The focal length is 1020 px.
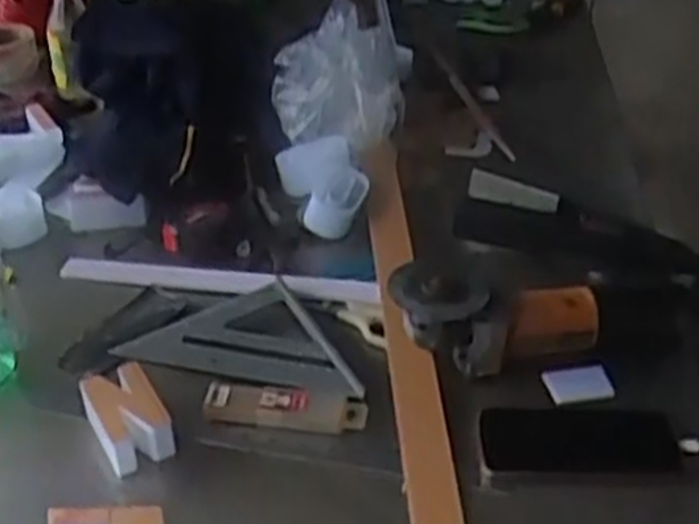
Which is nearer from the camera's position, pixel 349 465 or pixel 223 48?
pixel 349 465

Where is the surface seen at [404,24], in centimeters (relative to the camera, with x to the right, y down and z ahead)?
(8.9, -38.4, 164.8)

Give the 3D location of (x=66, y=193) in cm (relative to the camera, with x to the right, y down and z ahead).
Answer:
(-34.0, -8.3, 121.3)

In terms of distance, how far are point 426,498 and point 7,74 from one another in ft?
3.71

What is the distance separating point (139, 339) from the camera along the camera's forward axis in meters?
0.99

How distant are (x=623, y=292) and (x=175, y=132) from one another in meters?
0.56

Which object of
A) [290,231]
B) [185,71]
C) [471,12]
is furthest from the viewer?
[471,12]

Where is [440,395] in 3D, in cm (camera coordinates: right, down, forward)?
(7.8, 11.4, 87.2)

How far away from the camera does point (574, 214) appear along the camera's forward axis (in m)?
1.05

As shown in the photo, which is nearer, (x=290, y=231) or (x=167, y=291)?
(x=167, y=291)

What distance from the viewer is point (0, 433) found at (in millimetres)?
894

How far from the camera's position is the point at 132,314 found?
1.06 m

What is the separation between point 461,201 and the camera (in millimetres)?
1136

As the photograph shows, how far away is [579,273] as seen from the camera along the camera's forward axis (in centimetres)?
104.7

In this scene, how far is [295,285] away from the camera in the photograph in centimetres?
102.0

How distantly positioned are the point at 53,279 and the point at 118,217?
11.0cm

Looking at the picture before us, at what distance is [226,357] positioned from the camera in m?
0.96

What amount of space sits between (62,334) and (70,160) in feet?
1.27

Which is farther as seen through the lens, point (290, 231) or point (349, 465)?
point (290, 231)

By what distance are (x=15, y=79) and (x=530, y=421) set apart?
109.8 centimetres

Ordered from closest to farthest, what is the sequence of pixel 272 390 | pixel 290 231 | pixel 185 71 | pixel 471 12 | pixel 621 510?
pixel 621 510
pixel 272 390
pixel 290 231
pixel 185 71
pixel 471 12

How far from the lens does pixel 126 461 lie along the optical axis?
2.757 feet

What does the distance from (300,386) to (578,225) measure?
34.1 centimetres
